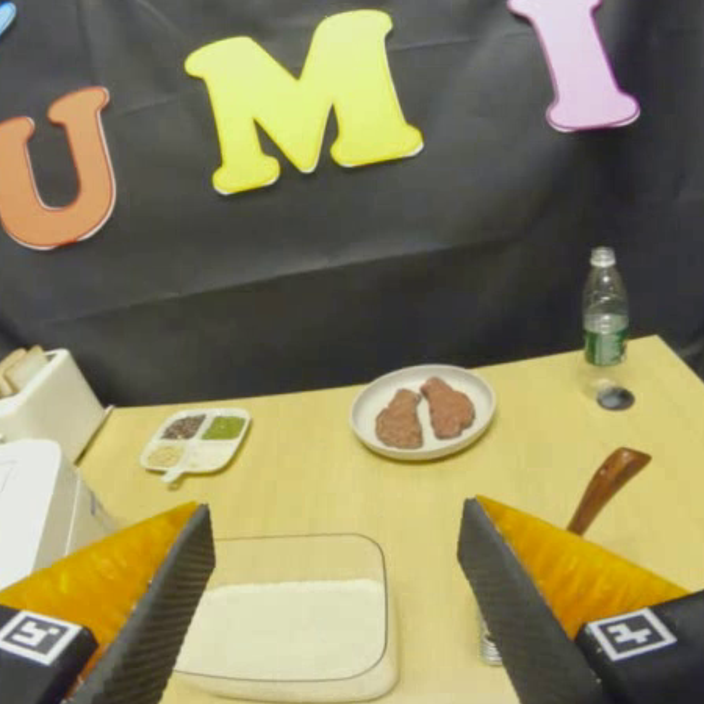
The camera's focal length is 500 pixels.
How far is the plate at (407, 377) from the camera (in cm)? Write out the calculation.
True span ≈ 20.3 cm
Edges: (351, 413), (495, 413)
Span in the image = 495 − 351 = 144 px
Distance from the camera = focal length × true span ÷ span in the image = 500 × 20.3 ÷ 144 = 70.5 cm
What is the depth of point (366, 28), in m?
0.716
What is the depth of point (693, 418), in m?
0.505
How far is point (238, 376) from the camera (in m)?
0.920
